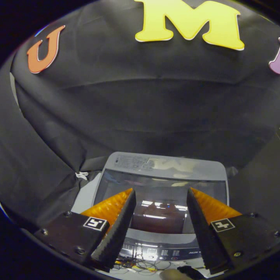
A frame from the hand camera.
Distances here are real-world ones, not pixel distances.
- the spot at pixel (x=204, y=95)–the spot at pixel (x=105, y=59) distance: 31.7 cm
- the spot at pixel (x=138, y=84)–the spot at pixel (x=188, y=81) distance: 14.0 cm
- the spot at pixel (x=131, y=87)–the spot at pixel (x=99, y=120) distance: 19.2 cm
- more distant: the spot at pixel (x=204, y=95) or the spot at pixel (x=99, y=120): the spot at pixel (x=99, y=120)
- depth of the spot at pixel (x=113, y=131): 48.2 cm
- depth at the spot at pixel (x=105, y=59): 27.2 cm
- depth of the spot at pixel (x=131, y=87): 33.9 cm
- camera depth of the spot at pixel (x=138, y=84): 32.8 cm
